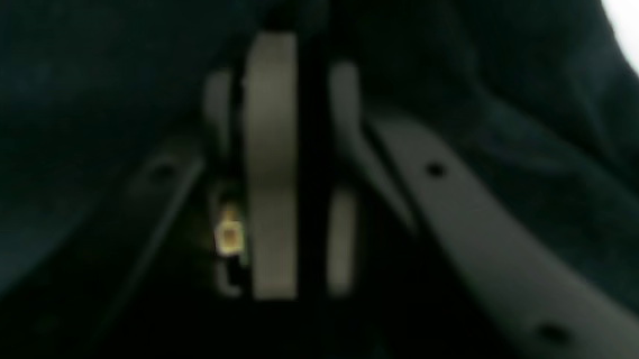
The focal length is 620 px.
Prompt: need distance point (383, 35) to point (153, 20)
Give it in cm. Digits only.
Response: 4.5

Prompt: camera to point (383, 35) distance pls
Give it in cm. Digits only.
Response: 11.1

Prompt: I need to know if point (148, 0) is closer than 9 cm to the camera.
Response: No

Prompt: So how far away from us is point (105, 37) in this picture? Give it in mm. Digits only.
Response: 119

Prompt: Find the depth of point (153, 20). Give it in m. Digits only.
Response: 0.118

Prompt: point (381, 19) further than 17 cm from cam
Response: No

